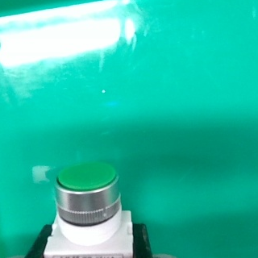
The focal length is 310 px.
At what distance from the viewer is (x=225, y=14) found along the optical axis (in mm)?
151

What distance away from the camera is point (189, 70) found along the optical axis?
0.154 m

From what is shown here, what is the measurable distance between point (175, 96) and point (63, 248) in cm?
8.8

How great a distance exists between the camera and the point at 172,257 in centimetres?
15.5

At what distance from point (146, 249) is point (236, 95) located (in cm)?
8.5

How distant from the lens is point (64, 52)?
0.151 m

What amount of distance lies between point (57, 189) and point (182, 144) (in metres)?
0.066

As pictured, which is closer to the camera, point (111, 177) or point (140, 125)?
point (111, 177)

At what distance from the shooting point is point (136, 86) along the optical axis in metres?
0.154

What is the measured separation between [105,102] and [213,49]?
0.058m

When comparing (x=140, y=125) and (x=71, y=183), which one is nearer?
(x=71, y=183)

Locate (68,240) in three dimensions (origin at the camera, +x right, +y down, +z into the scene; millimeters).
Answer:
(-27, 49, 135)

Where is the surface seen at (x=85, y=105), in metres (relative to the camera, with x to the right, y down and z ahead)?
(-0.021, -0.011, 0.155)

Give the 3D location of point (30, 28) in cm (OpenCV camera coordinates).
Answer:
(-4.8, -4.8, 14.9)

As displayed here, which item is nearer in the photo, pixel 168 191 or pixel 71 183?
pixel 71 183

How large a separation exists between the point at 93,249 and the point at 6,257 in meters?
0.061

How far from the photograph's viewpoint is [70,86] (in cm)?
15.3

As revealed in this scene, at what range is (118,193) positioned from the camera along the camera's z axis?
0.140 m

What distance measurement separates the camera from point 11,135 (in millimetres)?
156

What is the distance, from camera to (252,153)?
159 millimetres
